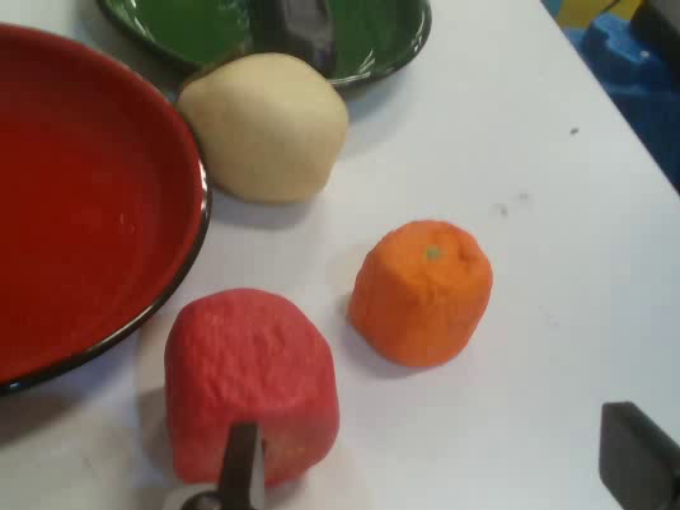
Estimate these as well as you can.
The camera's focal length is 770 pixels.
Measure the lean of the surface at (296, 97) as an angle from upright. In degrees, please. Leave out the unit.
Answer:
79
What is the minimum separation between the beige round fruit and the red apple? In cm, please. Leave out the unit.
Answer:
10.5
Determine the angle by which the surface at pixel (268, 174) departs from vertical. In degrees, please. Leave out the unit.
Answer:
7
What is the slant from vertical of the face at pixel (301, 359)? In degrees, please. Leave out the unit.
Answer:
78
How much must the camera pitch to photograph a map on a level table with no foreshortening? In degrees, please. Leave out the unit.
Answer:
45
